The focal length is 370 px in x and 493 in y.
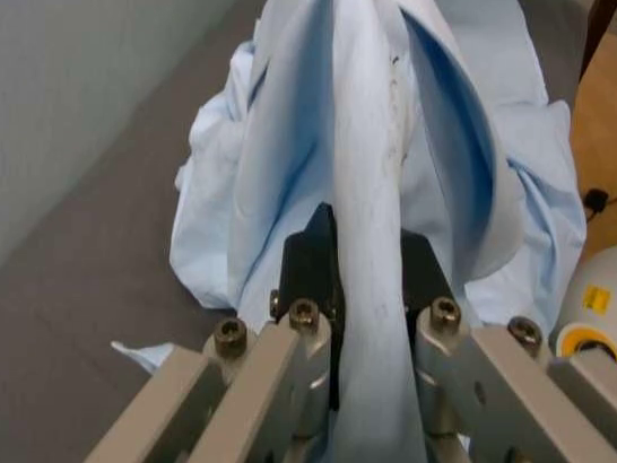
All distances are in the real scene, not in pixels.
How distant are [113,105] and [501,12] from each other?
609 millimetres

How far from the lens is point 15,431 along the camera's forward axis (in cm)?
35.7

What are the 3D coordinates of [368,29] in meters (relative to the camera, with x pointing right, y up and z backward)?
(0.020, 0.049, -0.118)

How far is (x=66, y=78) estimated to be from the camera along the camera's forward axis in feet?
1.656

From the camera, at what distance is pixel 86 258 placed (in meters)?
0.458

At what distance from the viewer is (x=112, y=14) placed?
1.764 feet

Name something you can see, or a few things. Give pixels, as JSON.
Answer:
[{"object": "shirt", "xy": [367, 186]}]

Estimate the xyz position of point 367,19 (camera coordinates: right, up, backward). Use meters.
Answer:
(0.019, 0.052, -0.119)

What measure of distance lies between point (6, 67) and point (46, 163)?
0.337 ft

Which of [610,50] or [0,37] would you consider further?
[610,50]

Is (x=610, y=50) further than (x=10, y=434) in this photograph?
Yes

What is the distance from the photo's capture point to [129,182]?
0.522 metres

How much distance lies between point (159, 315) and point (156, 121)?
11.36 inches

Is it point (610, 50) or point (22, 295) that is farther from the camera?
point (610, 50)

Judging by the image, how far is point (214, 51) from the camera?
2.219ft

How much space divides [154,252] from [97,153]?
212 millimetres

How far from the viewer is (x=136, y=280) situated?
43.4cm

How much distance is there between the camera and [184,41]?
66.8cm
